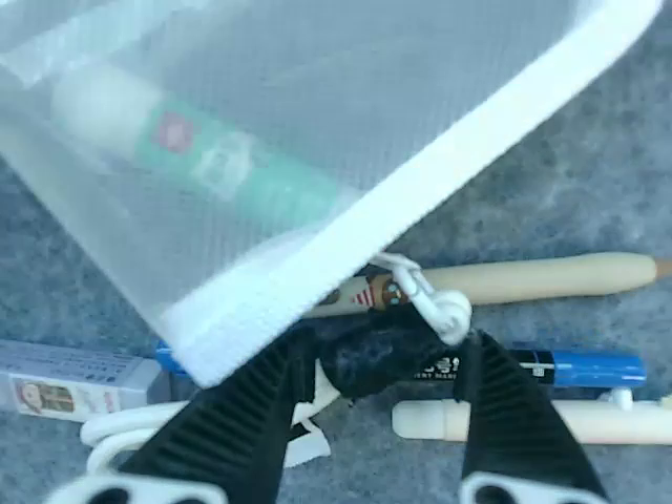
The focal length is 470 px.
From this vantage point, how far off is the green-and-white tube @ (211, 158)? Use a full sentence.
The distance between the lens and the green-and-white tube @ (211, 158) is 13.3 cm.
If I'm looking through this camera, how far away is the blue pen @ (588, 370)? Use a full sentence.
From the look of it, the blue pen @ (588, 370) is 13.5 cm from the camera.
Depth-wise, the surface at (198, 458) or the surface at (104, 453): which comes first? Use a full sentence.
Between the surface at (104, 453) and the surface at (198, 458), the nearer to the camera turns out to be the surface at (198, 458).
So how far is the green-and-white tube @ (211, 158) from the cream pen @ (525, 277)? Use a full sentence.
The actual distance between the green-and-white tube @ (211, 158) and the cream pen @ (525, 277) is close to 9.2 cm.
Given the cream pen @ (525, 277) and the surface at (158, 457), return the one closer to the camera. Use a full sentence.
In this photo, of the cream pen @ (525, 277) and the surface at (158, 457), the one closer to the camera is the surface at (158, 457).
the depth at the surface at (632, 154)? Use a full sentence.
The distance between the lens and the surface at (632, 154) is 11.8 cm.
